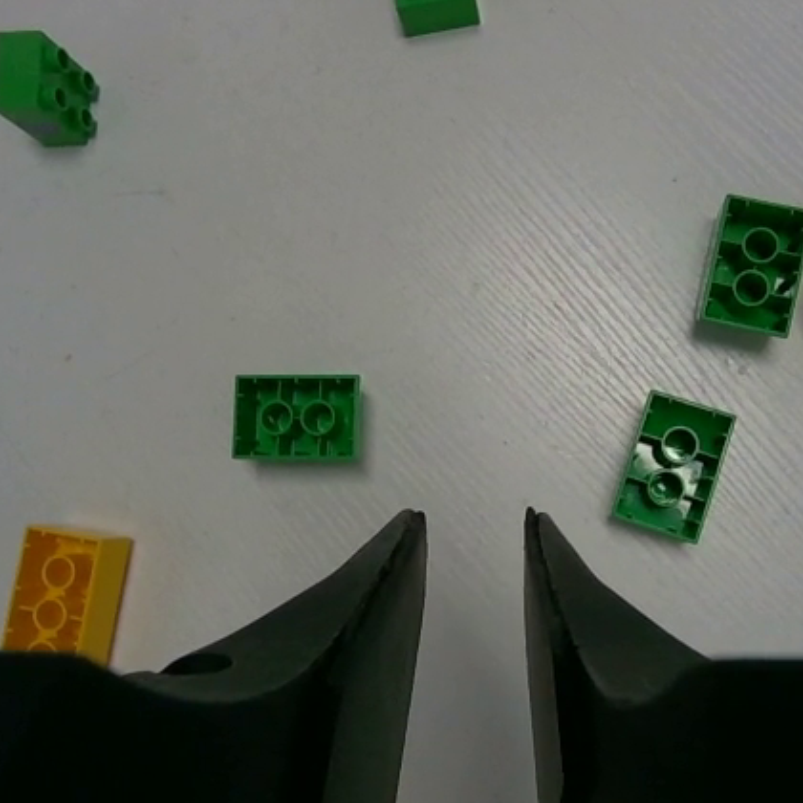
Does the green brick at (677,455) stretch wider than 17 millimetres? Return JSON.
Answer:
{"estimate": true}
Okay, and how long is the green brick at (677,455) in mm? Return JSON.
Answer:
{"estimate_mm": 47}
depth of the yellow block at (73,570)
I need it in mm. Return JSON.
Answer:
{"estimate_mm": 281}
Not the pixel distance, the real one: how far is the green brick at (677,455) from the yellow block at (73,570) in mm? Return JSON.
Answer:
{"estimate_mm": 230}
